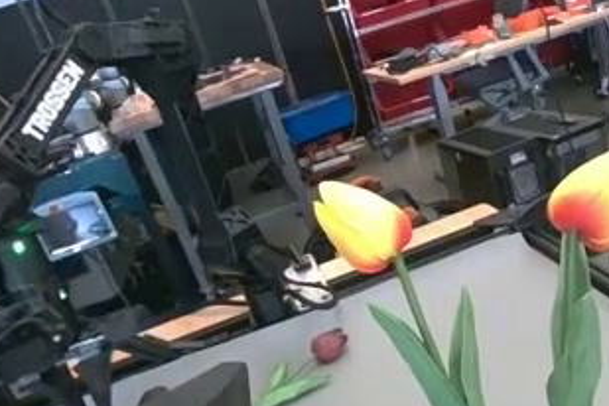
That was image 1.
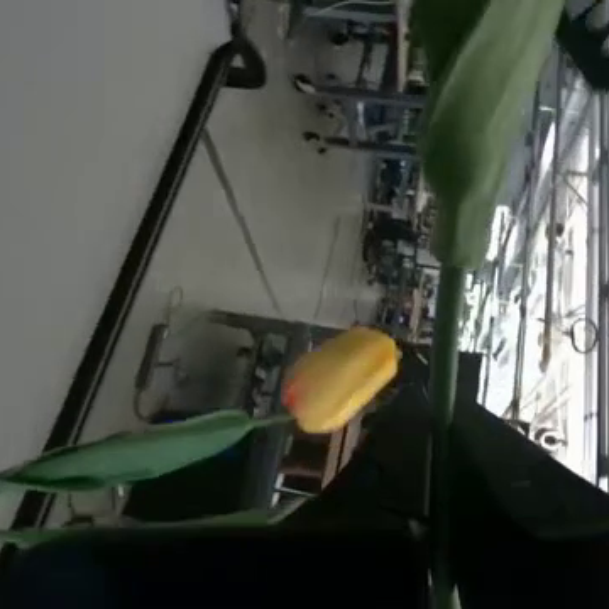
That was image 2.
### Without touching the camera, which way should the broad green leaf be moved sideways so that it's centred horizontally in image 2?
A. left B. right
A. left

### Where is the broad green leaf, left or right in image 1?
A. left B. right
B. right

